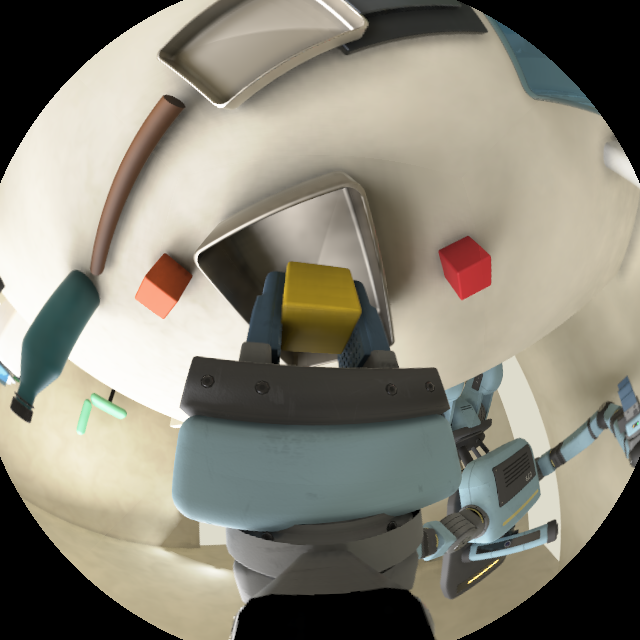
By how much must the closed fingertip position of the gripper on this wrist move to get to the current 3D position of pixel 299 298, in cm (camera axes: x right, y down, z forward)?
(-0.4, 0.4, -4.2)

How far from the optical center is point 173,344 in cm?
23.3

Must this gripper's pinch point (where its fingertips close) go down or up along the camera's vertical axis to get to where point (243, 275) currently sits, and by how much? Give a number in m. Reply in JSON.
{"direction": "up", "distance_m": 0.021}

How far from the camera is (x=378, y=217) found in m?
0.134

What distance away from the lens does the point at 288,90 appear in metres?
0.067

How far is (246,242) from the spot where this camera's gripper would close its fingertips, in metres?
0.067

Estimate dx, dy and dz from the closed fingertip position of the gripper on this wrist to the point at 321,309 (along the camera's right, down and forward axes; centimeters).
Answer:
(0.6, 0.9, -4.2)

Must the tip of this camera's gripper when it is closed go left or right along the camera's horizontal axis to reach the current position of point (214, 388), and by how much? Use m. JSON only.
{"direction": "left", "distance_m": 0.027}

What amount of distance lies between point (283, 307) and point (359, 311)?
3.3cm

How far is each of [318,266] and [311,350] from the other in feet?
0.146

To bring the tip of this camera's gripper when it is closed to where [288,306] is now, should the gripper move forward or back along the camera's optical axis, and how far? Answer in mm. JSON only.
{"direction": "back", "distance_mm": 45}

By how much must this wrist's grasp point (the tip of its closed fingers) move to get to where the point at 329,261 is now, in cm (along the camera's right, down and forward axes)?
(1.2, -3.2, 2.8)

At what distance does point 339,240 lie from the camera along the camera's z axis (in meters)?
0.145

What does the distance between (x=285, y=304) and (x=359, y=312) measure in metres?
0.032

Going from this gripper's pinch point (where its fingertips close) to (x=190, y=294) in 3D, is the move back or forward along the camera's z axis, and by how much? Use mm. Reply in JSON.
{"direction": "forward", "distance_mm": 44}

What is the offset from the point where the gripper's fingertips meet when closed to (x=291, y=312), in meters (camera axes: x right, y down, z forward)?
(-0.007, 0.010, -0.042)

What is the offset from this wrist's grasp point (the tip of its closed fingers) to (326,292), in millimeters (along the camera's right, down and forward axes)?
(8, 0, -36)

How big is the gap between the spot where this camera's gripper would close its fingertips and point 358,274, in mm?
58

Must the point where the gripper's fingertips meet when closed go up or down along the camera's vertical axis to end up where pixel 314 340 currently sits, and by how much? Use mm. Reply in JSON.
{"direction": "down", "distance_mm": 23}

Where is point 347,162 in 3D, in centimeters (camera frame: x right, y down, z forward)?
(1.7, -9.9, 10.5)
